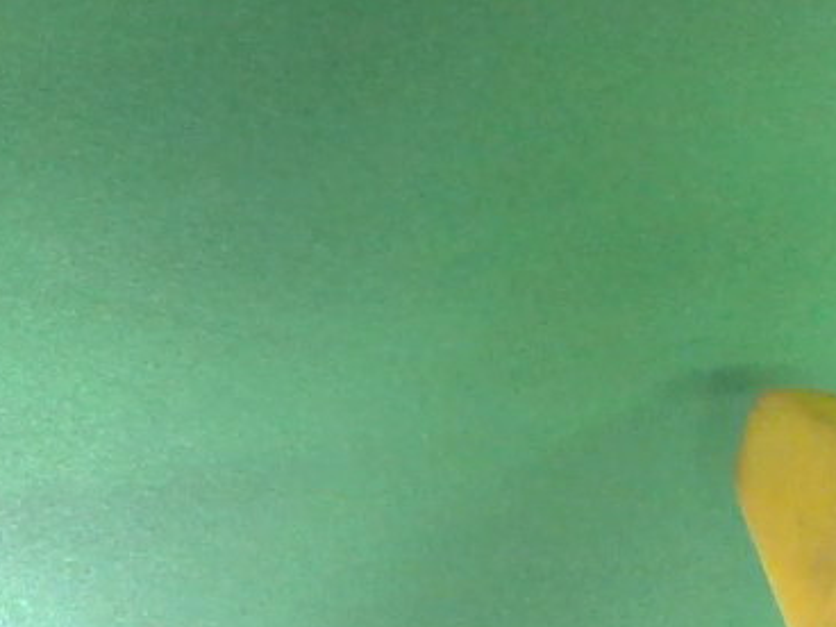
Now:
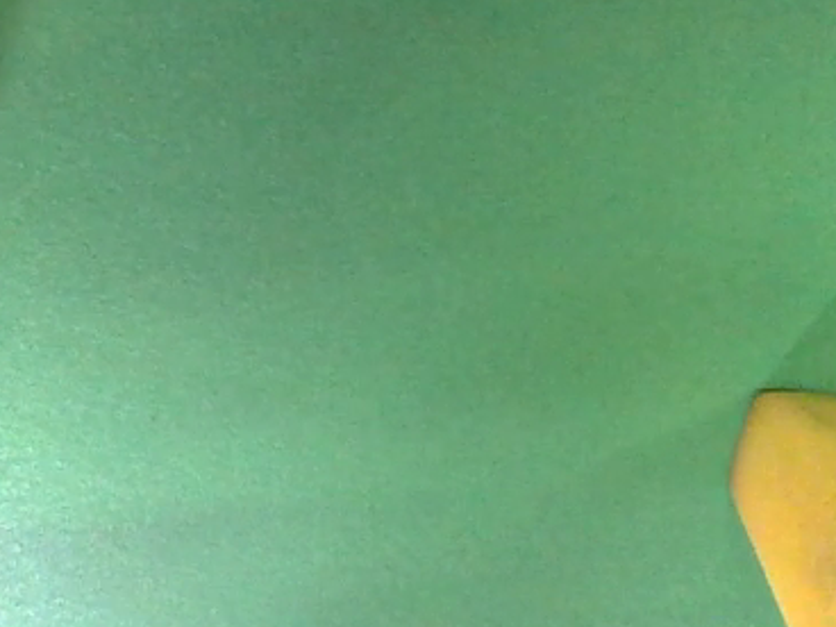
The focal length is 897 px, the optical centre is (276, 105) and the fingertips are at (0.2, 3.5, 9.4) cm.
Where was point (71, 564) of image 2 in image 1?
[85, 532]
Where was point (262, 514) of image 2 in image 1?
[267, 478]
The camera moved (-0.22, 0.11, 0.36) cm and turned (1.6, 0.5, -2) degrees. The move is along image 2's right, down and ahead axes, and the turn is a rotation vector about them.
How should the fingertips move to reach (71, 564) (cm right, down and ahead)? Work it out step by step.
Match in image 1: (85, 532)
Lens distortion: small
Without the rotation = (85, 532) rotated by (-1.6, -0.5, 2) degrees = (59, 557)
Parallax in x = 59 − 71 = -12 px
Pixels from centre = 59 − 276 = -217 px
Depth = (focal length × move right − pixels from centre × move ahead) / parallax = (897 × (-0.22) − (-217) × 0.36) / (-12) = (-197.34 − (-78.12)) / (-12) = -119.22 / (-12) = 9.9 cm
Right of the camera = (x − centre x) × depth / focal length = (71 − 276) × 9.9 / 897 = -2.3 cm
Down from the camera = (y − centre y) × depth / focal length = (564 − 105) × 9.9 / 897 = 5.1 cm
From the fingertips = (right, down, depth) − fingertips = (-2.3, 5.1, 9.9) − (0.2, 3.5, 9.4) = (-2.5, 1.6, 0.5) cm
Is that point where the fingertips would close? maybe
